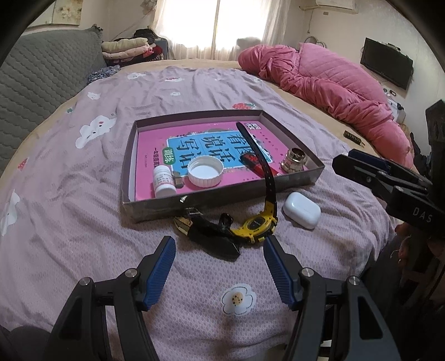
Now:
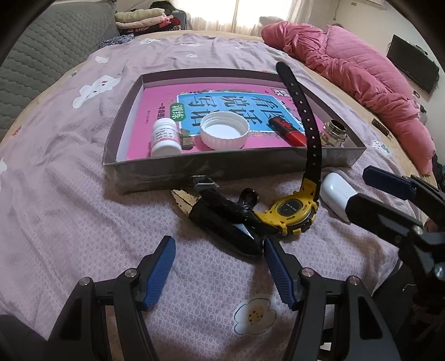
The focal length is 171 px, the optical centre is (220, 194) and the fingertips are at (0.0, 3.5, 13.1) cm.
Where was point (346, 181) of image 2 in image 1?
[307, 197]
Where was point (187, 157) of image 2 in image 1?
[181, 196]
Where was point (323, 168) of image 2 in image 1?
[286, 190]
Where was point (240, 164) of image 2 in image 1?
[217, 197]
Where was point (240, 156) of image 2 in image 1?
[217, 191]
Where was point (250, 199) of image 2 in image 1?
[227, 220]
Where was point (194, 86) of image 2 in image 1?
[180, 129]
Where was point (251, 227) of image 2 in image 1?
[230, 239]
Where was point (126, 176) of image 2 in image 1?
[139, 210]
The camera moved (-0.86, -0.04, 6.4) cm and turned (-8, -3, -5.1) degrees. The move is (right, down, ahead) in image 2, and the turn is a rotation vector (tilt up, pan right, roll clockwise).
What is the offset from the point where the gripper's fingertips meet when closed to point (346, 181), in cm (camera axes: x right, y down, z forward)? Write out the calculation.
Same point in image 1: (307, 197)
Lens distortion: too large to triangulate
Depth ≈ 16.5 cm
Right of the camera ≈ 15.1 cm
Down from the camera ≈ -1.5 cm
Offset = (right, down, depth) - fingertips = (15.1, -1.5, 16.5) - (0.0, 3.5, 13.1) = (15.1, -5.0, 3.4) cm
Between the fingers? no
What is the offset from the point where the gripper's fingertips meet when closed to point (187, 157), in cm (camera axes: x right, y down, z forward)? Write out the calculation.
Same point in image 1: (181, 196)
Lens distortion: small
With the camera's turn undone = (181, 196) rotated by (8, 3, 5.1) degrees = (191, 169)
Shift in y = 169 - 157 = 12 px
Pixels from centre = 169 - 194 = -25 px
Depth = (focal length * move down - pixels from centre * move ahead) / shift = (171 * (-0.04) - (-25) * 6.4) / 12 = (-6.84 - (-160)) / 12 = 153.16 / 12 = 12.8 cm
Right of the camera = (x - centre x) * depth / focal length = (187 - 220) * 12.8 / 171 = -2.5 cm
Down from the camera = (y - centre y) * depth / focal length = (157 - 194) * 12.8 / 171 = -2.8 cm
Offset = (right, down, depth) - fingertips = (-2.5, -2.8, 12.8) - (0.0, 3.5, 13.1) = (-2.5, -6.3, -0.3) cm
Between the fingers? no
